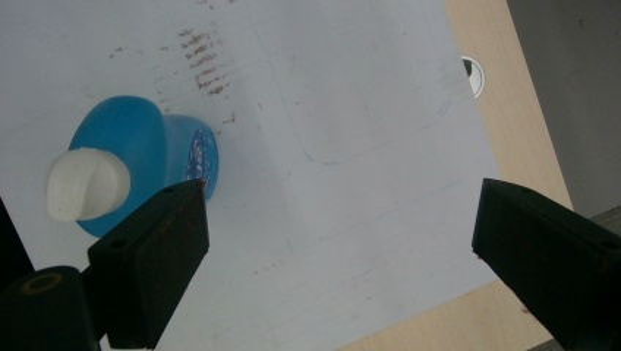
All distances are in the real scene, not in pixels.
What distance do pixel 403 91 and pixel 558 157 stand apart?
44.80 inches

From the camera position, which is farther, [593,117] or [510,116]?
[593,117]

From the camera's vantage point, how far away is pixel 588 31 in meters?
1.141

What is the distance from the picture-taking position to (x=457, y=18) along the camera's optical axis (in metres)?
0.370

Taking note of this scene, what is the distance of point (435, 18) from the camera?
353mm

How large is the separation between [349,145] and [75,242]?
304 millimetres

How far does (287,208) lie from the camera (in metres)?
0.346

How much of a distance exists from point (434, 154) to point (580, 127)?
117.5 centimetres

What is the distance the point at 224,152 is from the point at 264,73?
93 mm

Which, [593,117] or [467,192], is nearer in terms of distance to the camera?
[467,192]

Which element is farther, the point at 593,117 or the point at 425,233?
the point at 593,117

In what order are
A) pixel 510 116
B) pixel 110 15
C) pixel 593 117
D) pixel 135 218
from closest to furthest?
pixel 135 218
pixel 110 15
pixel 510 116
pixel 593 117

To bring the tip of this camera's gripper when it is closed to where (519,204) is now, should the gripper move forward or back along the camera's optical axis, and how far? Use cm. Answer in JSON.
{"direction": "back", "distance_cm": 3.4}

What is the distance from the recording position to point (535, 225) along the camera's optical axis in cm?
7.4

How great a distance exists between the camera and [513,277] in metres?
0.082

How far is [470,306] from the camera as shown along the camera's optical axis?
38.3cm

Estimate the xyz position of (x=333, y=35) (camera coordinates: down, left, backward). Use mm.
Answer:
(-150, -25, -342)

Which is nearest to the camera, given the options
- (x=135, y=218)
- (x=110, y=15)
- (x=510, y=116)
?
(x=135, y=218)

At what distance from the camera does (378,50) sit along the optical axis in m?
0.348

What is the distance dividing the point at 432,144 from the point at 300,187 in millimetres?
157

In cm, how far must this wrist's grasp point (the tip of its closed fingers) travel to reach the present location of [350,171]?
24.2

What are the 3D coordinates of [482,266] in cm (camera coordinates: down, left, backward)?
(10.8, -20.3, -37.2)

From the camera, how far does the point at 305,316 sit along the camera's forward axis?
1.159ft

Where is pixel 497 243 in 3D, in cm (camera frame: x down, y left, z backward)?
(1.9, -5.1, -8.7)

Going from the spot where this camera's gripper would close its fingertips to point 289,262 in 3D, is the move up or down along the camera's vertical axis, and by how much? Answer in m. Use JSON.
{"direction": "down", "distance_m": 0.089}

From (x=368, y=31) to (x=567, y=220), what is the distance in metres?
0.322

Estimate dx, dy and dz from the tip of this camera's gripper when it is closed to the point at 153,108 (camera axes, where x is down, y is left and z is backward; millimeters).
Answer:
(-45, 101, -73)
